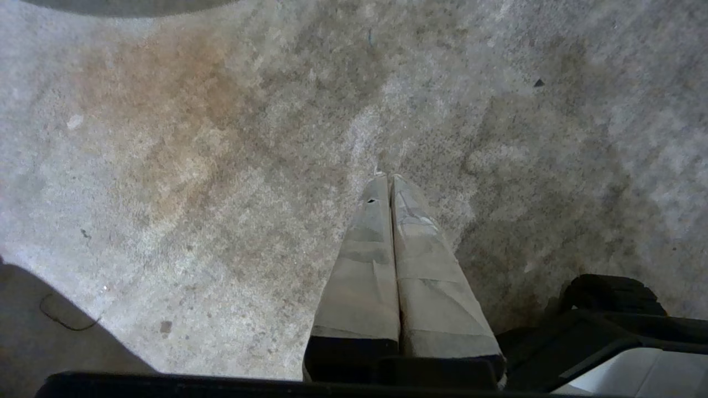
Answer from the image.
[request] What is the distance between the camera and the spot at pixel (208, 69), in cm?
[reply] 52.3 cm
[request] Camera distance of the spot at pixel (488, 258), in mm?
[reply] 543 mm
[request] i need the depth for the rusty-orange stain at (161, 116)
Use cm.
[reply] 53.2 cm
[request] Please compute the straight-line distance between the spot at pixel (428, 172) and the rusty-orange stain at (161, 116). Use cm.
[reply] 40.8 cm
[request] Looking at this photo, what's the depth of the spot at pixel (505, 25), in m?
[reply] 0.505 m
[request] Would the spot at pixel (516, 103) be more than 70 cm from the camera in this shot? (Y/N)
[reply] N
